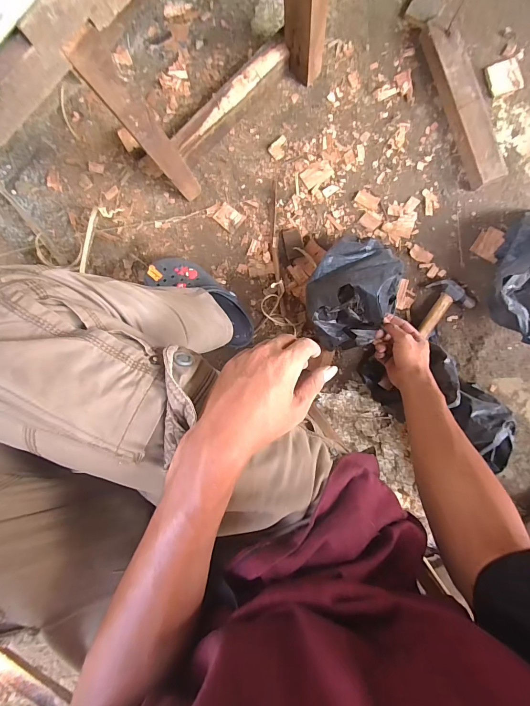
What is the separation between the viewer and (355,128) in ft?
2.176

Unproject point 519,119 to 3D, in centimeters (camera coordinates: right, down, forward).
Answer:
(48.9, -44.9, 63.2)

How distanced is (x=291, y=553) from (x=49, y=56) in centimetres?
50.1

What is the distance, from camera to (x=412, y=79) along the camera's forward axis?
0.642 metres

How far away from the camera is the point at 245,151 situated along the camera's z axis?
0.689m

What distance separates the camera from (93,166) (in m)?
0.713

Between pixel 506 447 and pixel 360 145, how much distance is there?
64.4cm

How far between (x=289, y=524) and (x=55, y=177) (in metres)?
0.869

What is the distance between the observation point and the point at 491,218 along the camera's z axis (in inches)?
26.03

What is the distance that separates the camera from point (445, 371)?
21.88 inches

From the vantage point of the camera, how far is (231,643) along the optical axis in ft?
0.742

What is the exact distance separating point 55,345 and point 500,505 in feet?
1.451

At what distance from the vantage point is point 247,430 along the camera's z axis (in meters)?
0.258

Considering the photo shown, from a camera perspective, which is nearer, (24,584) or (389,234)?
(24,584)

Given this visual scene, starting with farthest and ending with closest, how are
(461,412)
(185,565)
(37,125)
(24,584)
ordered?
(37,125) → (461,412) → (24,584) → (185,565)

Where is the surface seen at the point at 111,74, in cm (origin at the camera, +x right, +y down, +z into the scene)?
(-16.8, -30.6, 36.1)

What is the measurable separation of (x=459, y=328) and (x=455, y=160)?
1.083 ft

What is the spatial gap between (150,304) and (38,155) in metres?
0.639

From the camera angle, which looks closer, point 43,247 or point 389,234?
point 389,234

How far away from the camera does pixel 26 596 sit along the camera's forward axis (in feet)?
0.928

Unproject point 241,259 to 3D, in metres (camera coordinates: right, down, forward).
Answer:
(-0.050, -0.203, 0.711)

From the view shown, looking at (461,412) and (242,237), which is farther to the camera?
(242,237)

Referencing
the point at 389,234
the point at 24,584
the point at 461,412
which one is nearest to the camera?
the point at 24,584
